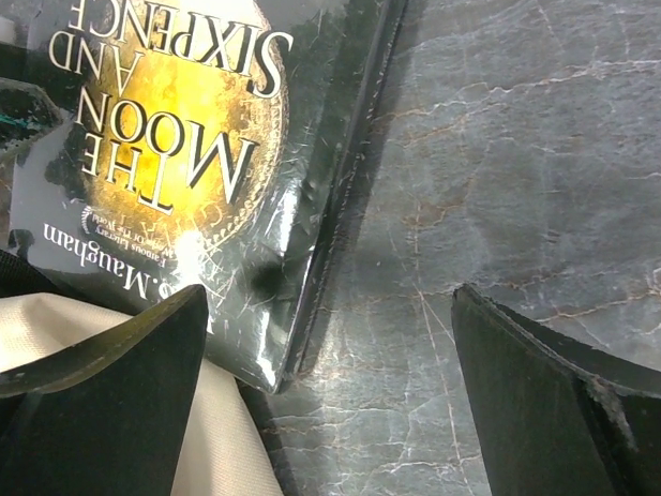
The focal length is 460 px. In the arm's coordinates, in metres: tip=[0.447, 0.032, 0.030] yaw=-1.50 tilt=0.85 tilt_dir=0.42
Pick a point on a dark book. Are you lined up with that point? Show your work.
Dark book: at (211, 78)
Going straight down, the gripper lands at: (351, 280)
Offset right in the picture: about -0.043 m
Offset up in the picture: about 0.070 m
Picture right, in the arm's axes = (cos(yaw), sin(yaw)) = (cos(-1.50), sin(-1.50)) = (0.071, -0.997)
Picture up, in the arm's axes = (-sin(yaw), cos(yaw)) = (0.997, 0.071)
Move = offset right * picture right + offset up * picture up = -0.043 * (0.071, -0.997) + 0.070 * (0.997, 0.071) = (0.067, 0.048) m
New position = tip + move = (0.447, 0.032) + (0.067, 0.048) = (0.514, 0.080) m
Length of the move = sqrt(0.067^2 + 0.048^2) = 0.082 m
Lined up (within 0.02 m)? 0.082 >= 0.02, so no
